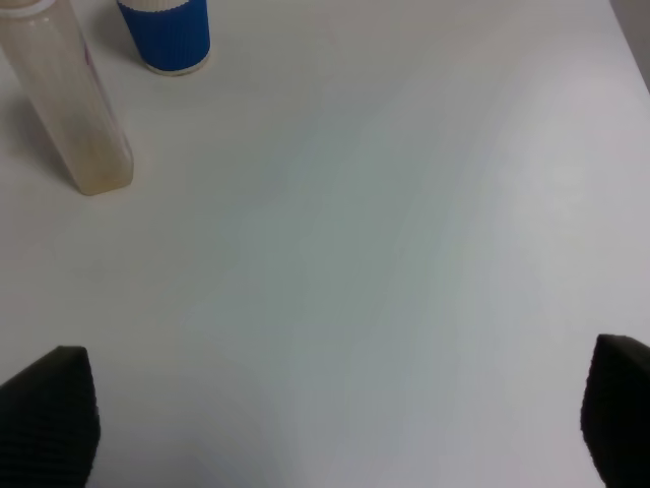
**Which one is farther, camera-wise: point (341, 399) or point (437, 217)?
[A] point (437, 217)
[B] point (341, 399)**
[A]

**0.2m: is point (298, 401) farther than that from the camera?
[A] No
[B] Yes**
[B]

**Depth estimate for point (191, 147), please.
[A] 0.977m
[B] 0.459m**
[B]

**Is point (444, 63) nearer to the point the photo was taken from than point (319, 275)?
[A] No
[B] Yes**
[A]

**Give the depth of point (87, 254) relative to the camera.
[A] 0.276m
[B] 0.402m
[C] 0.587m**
[B]

